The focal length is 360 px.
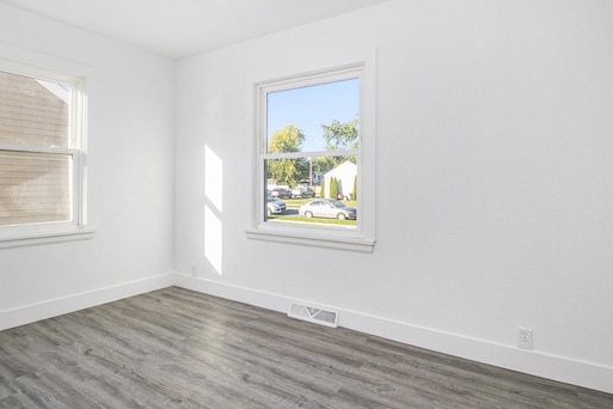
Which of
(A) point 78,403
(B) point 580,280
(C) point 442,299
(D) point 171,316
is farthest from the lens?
(D) point 171,316

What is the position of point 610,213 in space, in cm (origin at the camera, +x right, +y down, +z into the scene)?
(181, 5, 231)

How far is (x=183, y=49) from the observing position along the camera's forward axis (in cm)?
395

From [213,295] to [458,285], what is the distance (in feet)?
8.26

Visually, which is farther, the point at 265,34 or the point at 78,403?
the point at 265,34

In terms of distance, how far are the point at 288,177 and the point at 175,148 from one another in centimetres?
165

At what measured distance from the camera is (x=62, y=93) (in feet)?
11.2

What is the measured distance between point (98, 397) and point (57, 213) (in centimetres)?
210

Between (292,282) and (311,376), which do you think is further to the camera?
(292,282)

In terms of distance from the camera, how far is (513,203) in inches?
101

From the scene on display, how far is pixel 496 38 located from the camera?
2.56 metres

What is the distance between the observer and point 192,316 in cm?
341

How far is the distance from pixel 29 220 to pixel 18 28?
1.69m

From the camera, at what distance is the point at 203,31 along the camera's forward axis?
347 centimetres

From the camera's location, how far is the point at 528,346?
253 cm

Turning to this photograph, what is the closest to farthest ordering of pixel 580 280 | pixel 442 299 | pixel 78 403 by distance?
pixel 78 403 → pixel 580 280 → pixel 442 299

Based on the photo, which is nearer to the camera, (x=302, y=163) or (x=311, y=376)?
(x=311, y=376)

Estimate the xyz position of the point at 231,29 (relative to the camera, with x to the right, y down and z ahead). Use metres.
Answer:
(-0.73, -1.69, 3.42)

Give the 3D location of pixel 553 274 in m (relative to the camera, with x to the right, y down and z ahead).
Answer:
(1.58, 0.44, 2.46)

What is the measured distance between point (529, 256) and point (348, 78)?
6.47ft

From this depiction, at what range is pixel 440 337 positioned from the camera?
282 centimetres

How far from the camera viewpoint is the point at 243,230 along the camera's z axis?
381 cm

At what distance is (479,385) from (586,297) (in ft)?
2.79
